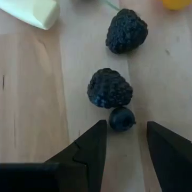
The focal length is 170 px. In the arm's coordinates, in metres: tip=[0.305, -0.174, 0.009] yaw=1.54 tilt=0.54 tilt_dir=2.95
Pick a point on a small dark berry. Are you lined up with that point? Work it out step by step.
Small dark berry: at (121, 118)
Spot straight below the gripper: (127, 127)
Error right in the image: about -0.004 m
Error up in the image: about 0.006 m
Image right, in the arm's axes = (cos(yaw), sin(yaw)) = (cos(1.54), sin(1.54)) = (0.031, 1.000)
Image up, in the arm's axes = (-sin(yaw), cos(yaw)) = (-1.000, 0.031)
Move = error right * image right + error up * image up = -0.004 * (0.031, 1.000) + 0.006 * (-1.000, 0.031) = (-0.006, -0.004) m
Target = tip + move = (0.305, -0.174) + (-0.006, -0.004) = (0.299, -0.178) m
Distance to move = sqrt((-0.006)^2 + (-0.004)^2) = 0.007 m
Lined up (within 0.02 m)? 0.007 < 0.02, so yes
